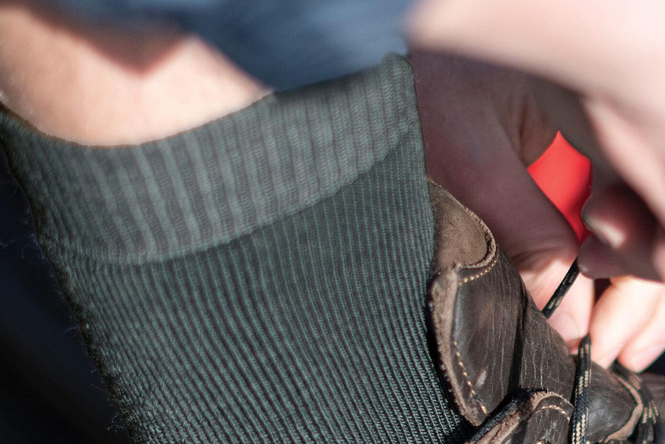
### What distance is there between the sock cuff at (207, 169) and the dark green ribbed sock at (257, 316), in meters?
Around 0.047 meters, point to point.

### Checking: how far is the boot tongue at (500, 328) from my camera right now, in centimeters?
The camera is 35.0 centimeters from the boot tongue at (500, 328).

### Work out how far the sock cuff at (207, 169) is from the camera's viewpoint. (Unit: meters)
The sock cuff at (207, 169) sits about 0.284 meters away.

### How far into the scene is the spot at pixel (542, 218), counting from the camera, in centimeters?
Approximately 44.1 centimeters.

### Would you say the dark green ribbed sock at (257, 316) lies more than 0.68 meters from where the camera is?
No.

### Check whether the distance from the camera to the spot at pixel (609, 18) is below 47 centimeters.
Yes.

